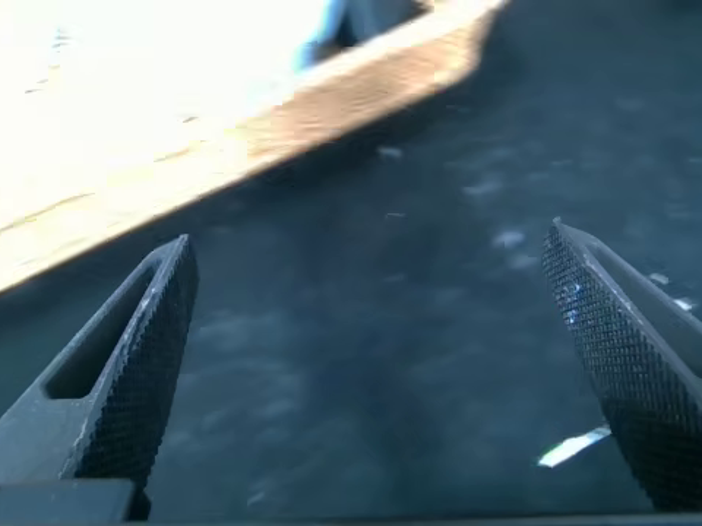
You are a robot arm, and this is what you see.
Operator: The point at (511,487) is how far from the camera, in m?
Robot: roughly 0.256 m
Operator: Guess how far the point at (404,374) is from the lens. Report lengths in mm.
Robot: roughly 268 mm
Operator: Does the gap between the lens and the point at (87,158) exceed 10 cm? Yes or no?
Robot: yes
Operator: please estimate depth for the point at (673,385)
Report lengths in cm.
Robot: roughly 7.7 cm
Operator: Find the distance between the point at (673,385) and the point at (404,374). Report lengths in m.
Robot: roughly 0.197 m
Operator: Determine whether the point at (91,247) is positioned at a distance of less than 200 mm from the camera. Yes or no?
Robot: no
